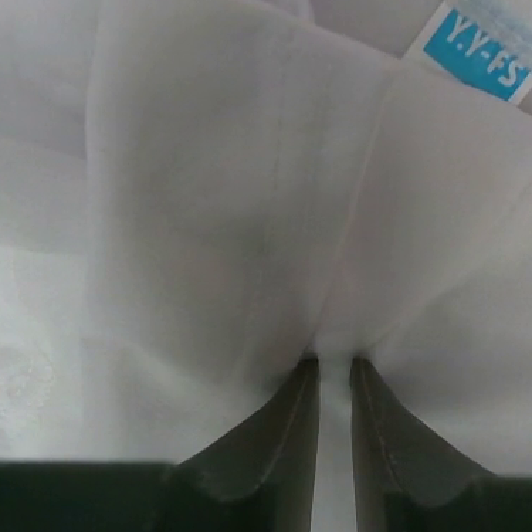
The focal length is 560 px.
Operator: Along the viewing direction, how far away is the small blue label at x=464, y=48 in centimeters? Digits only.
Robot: 11.7
